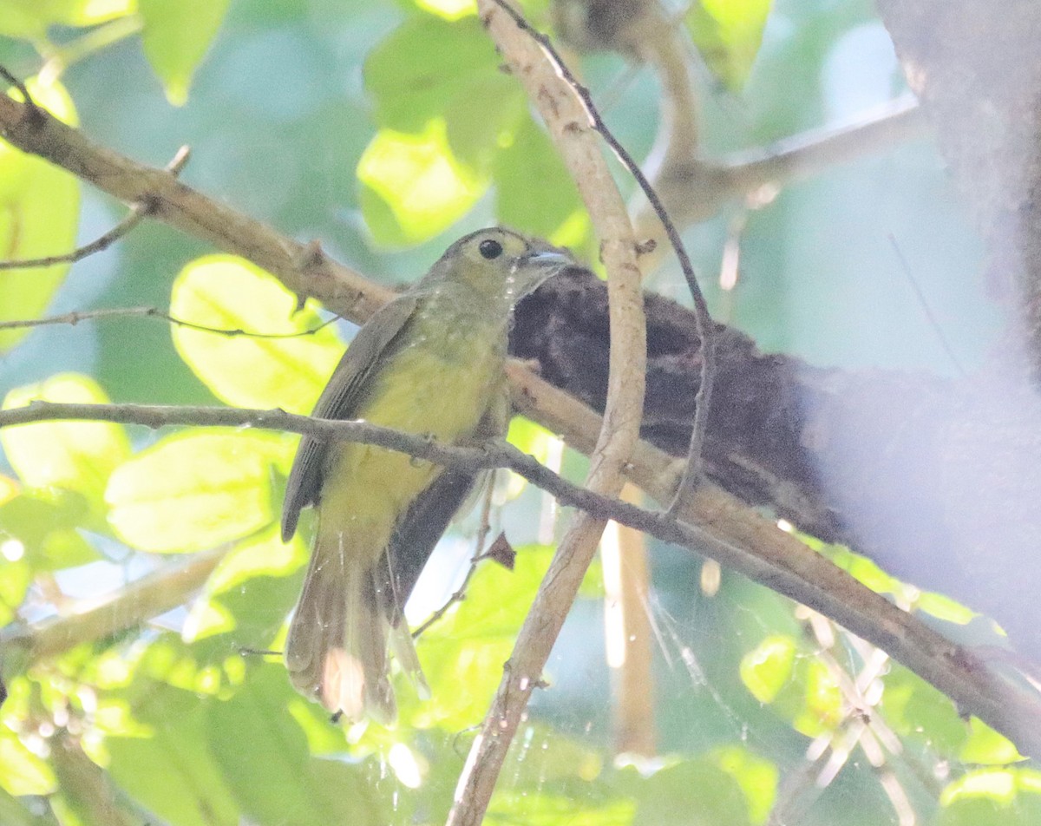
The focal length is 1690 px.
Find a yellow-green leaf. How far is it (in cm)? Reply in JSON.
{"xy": [194, 489], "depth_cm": 49.6}
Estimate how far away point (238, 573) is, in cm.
50.3
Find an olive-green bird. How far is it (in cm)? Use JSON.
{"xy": [386, 487], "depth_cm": 53.7}
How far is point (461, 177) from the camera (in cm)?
57.8
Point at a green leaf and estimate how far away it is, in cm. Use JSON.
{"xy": [432, 126], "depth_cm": 56.9}
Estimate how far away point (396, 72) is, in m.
0.563
